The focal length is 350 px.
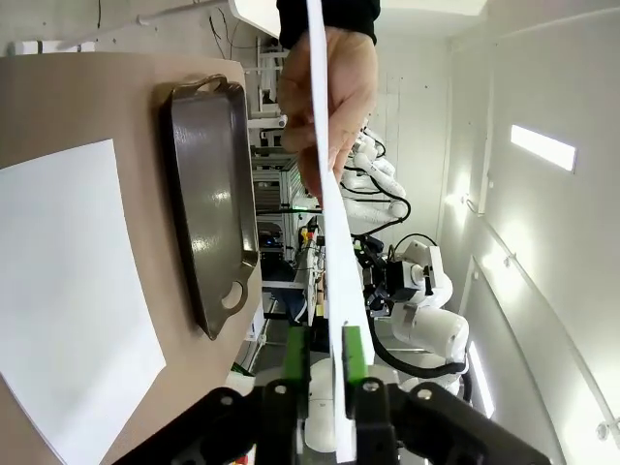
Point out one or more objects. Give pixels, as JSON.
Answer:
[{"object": "paper", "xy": [326, 233]}]

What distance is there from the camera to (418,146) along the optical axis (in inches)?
187.59

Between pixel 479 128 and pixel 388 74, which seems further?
pixel 388 74

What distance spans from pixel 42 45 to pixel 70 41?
170mm

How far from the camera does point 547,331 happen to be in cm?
225.7

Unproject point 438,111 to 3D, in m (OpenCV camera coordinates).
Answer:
(1.846, -1.764, 4.537)

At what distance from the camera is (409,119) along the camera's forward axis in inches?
183.13

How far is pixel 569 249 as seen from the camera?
2039mm

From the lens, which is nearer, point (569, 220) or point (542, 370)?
point (569, 220)

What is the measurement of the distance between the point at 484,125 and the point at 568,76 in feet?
5.353

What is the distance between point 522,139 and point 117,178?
3.251 meters

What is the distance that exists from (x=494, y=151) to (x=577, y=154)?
1427mm

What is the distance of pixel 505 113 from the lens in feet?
9.672

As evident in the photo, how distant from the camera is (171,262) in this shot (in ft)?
1.493

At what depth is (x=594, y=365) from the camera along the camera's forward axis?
5.242ft

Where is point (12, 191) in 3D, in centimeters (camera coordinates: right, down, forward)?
(-22.2, -3.3, 19.2)

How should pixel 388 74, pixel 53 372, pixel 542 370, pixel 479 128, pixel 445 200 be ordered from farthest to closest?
pixel 445 200
pixel 388 74
pixel 479 128
pixel 542 370
pixel 53 372

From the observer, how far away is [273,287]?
100.90 inches
